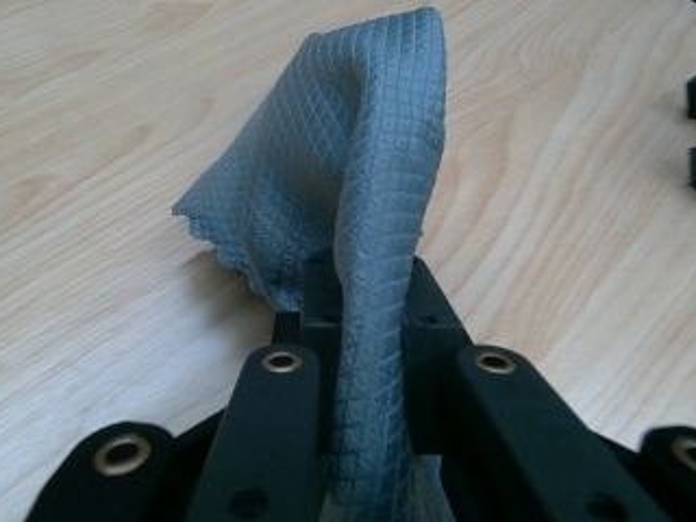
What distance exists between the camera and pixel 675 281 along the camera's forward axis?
208 mm

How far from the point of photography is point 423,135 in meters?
0.086

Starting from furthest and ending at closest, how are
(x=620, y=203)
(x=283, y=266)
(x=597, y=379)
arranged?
(x=620, y=203) > (x=597, y=379) > (x=283, y=266)

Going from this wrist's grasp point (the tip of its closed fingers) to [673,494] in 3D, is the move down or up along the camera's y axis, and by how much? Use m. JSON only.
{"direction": "down", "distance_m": 0.019}

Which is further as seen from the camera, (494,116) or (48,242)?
(494,116)

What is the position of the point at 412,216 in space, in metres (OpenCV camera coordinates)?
(0.011, -0.008, 0.086)

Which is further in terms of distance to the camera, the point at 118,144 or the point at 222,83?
the point at 222,83

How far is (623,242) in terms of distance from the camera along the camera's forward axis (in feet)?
0.706

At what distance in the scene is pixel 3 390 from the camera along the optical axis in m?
0.135

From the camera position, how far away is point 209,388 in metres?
0.148

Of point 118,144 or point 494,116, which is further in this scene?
point 494,116

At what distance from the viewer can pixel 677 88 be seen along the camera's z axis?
0.954 ft

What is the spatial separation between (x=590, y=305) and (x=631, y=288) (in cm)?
2.3

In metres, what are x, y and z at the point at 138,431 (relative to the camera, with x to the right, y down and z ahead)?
(-0.028, 0.022, 0.060)

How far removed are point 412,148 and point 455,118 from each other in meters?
0.170

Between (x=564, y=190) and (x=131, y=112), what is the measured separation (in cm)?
20.1

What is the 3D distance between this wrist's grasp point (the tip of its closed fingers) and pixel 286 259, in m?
0.021

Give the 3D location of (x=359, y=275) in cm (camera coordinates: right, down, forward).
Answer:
(0.2, 0.2, 8.0)

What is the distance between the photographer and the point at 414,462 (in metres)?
0.080

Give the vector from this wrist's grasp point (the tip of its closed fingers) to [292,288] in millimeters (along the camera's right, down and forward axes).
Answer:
(-16, 0, 13)

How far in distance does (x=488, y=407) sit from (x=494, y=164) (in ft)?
0.603

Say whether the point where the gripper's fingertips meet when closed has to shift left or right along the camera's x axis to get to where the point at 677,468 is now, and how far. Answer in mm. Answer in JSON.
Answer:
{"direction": "right", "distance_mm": 37}

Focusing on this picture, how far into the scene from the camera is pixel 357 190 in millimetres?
81

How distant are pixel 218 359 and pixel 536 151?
0.595 feet

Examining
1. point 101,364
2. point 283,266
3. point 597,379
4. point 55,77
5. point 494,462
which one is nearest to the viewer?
point 494,462

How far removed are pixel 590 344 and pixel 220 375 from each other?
136 mm

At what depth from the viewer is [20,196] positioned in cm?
17.1
